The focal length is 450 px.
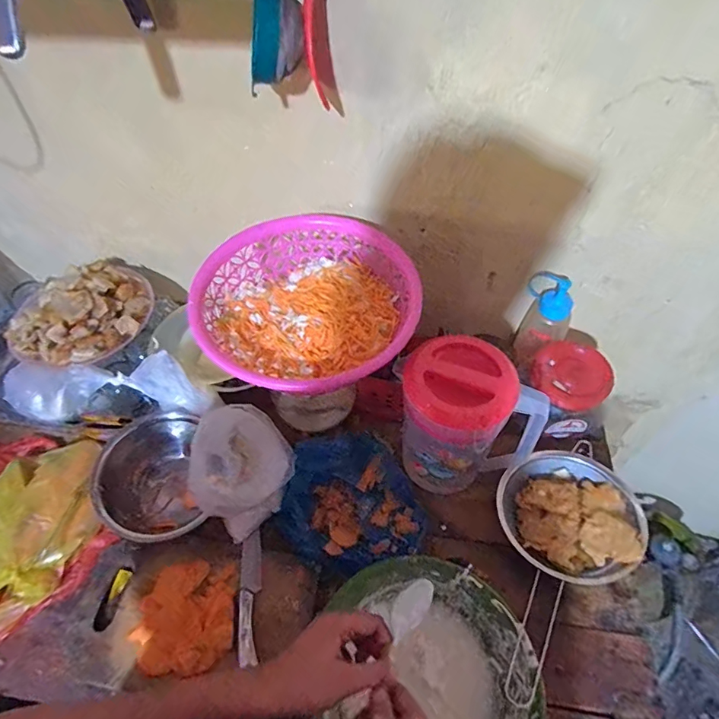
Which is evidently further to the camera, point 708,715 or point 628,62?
point 708,715

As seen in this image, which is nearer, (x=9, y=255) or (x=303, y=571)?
(x=303, y=571)

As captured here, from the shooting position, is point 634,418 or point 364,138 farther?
point 634,418

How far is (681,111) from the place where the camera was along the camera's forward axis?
0.477m

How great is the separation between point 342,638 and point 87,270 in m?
0.666

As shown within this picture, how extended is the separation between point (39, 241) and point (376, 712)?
0.916 metres

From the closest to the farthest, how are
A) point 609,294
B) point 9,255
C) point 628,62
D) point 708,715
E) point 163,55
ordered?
point 628,62 < point 163,55 < point 609,294 < point 9,255 < point 708,715

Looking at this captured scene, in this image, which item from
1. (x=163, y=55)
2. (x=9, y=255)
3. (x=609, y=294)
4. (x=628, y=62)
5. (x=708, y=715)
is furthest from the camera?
(x=708, y=715)

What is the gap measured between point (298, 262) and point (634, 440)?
2.758ft

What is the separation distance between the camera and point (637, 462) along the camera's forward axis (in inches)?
64.37

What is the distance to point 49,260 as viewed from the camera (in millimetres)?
874

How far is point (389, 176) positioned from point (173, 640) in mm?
631

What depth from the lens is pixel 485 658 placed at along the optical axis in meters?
0.541

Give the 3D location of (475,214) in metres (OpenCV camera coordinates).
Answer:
(0.155, -0.194, 0.612)

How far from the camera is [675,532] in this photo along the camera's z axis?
1.171 m

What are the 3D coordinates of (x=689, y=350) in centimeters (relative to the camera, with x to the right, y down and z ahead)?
(54.3, -1.5, 75.3)

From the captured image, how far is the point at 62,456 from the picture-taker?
0.716 metres

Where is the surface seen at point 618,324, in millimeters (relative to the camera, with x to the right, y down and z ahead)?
(409, -55, 721)

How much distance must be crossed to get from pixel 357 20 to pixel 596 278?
45.4 cm

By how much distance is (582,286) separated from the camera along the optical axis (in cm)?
67.1

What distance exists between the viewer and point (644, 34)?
0.432 metres

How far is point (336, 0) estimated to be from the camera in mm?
446

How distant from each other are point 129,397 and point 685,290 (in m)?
0.861
